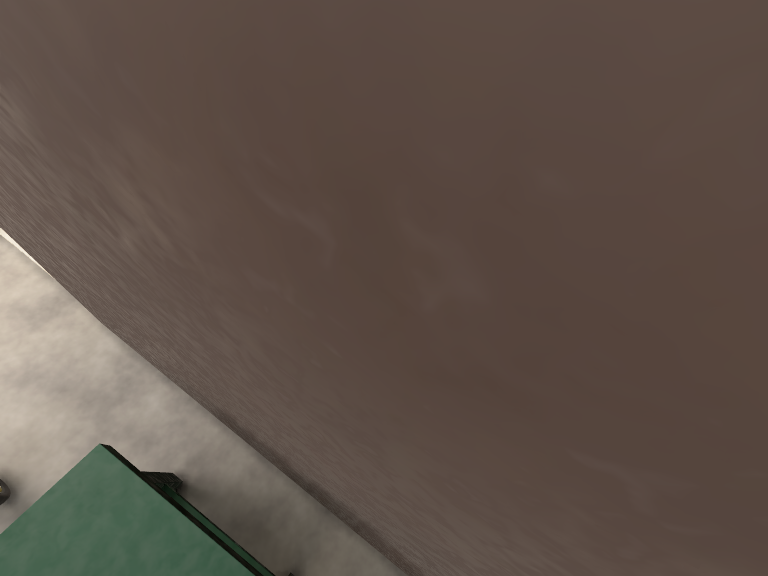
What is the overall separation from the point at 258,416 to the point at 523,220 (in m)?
0.688

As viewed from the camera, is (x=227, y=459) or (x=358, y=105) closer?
(x=358, y=105)

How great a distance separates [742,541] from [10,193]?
78.0 centimetres

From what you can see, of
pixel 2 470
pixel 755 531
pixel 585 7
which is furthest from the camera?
pixel 2 470

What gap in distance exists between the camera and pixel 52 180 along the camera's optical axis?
0.996ft

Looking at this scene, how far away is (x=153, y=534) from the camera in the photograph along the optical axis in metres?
0.913

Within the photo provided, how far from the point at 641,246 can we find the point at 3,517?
239.2 centimetres

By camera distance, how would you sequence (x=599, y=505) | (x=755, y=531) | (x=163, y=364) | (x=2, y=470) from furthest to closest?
1. (x=2, y=470)
2. (x=163, y=364)
3. (x=599, y=505)
4. (x=755, y=531)

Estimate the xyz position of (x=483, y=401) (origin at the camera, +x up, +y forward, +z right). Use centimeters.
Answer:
(-4.6, 14.3, 4.0)

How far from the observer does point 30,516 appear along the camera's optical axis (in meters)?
0.864

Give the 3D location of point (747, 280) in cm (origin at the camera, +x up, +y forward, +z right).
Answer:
(0.1, 6.2, 6.3)

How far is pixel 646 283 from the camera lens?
0.072 meters

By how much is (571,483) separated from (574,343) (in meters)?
0.091

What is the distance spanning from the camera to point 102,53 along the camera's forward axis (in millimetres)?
127

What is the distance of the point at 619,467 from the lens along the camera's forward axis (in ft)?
0.398

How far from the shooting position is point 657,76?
0.051m

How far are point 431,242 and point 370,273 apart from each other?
0.111 ft

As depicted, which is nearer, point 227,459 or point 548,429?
point 548,429

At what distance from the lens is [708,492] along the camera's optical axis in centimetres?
10.4

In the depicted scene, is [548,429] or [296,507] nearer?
[548,429]

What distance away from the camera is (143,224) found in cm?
24.1

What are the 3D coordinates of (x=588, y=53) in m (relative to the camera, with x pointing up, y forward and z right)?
(0.035, 0.053, 0.031)

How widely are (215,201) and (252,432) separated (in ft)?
3.499
